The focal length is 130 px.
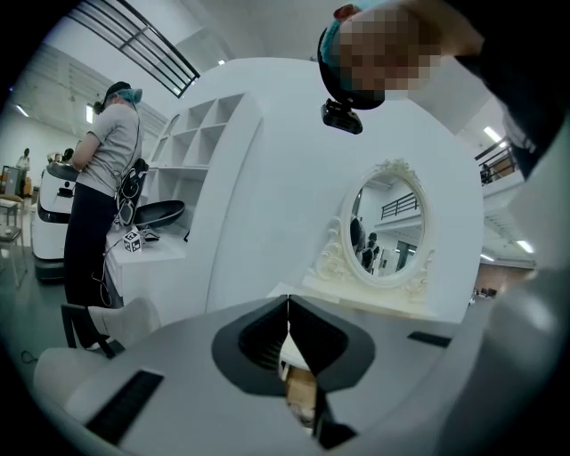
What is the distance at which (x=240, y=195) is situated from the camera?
2.813ft

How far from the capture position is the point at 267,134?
0.860 m

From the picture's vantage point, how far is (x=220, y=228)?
847 millimetres

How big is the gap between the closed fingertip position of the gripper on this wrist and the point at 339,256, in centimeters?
58.8

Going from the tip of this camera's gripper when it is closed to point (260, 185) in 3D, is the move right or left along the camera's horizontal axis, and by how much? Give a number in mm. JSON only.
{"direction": "left", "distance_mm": 170}

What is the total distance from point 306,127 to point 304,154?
0.229 m

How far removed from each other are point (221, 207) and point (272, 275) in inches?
20.95

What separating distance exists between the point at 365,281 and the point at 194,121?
6.032ft

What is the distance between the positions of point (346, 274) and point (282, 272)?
34.4 centimetres

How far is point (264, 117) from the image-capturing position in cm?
88.9

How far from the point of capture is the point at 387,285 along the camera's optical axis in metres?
0.550

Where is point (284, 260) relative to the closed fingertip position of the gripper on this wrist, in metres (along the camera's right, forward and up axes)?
(-0.016, 0.634, -0.127)

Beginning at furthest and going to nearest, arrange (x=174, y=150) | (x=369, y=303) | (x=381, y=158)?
(x=174, y=150)
(x=381, y=158)
(x=369, y=303)

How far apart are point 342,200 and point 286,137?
577 mm

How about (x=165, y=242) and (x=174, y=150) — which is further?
(x=174, y=150)

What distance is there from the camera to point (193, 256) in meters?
0.680

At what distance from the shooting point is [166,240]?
731 mm

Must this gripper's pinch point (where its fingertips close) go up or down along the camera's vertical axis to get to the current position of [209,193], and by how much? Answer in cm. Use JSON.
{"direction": "up", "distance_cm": 25.0}

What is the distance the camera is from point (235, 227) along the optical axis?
2.768ft

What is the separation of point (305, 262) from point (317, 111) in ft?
3.416

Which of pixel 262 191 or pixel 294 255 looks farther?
pixel 262 191

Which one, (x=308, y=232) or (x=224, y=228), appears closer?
(x=308, y=232)

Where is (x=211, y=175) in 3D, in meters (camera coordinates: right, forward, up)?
(-0.412, 0.662, 0.292)

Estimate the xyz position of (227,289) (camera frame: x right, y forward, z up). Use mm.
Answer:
(-392, 819, -408)

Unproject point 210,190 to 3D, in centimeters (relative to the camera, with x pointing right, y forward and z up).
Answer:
(-42.5, 68.7, 21.7)

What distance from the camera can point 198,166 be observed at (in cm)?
67.7

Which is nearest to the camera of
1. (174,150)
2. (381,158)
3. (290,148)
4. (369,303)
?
(369,303)
